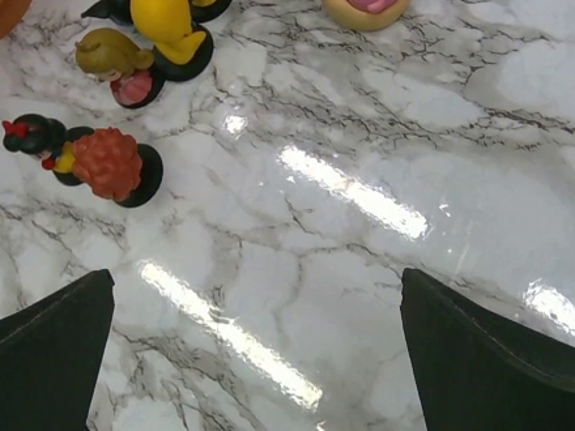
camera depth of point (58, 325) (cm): 11.0
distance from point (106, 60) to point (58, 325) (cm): 25.7
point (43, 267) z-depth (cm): 37.1
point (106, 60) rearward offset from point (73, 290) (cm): 20.1
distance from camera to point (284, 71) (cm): 33.9
